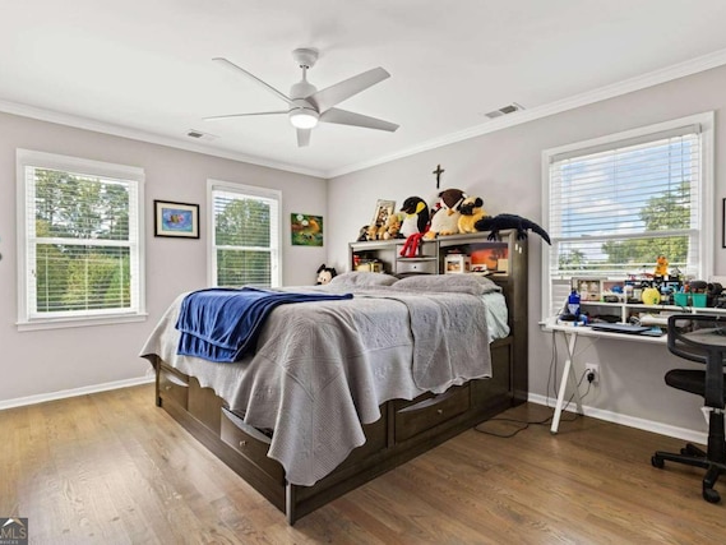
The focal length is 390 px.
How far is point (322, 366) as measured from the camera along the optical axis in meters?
1.84

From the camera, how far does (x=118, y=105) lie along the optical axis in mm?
3317

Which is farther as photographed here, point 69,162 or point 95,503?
point 69,162

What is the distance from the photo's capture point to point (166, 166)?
4.17 metres

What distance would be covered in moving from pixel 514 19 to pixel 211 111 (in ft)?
8.35

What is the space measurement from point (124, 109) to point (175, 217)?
1172mm

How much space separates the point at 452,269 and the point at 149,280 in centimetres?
308

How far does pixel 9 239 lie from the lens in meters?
3.28

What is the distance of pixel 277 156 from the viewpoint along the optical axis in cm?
481

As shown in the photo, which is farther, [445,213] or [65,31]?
[445,213]

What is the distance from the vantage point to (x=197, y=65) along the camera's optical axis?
106 inches

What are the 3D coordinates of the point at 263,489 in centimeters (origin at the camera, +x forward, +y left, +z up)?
(202, 51, -111)

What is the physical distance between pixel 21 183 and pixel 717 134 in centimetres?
530

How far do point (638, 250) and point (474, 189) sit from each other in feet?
4.89

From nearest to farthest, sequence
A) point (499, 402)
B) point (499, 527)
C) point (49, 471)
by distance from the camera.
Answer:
point (499, 527)
point (49, 471)
point (499, 402)

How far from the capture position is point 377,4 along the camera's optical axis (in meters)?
2.08

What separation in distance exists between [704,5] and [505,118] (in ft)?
5.13

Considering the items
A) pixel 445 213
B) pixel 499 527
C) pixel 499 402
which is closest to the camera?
pixel 499 527

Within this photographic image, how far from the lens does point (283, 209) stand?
17.0 feet

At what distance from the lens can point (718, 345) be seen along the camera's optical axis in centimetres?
203

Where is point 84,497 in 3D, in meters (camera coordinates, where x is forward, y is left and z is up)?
(1.99, 1.42, -1.15)

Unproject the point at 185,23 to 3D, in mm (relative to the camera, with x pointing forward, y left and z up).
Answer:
(2233, 1013, 1420)

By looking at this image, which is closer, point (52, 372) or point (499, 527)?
point (499, 527)
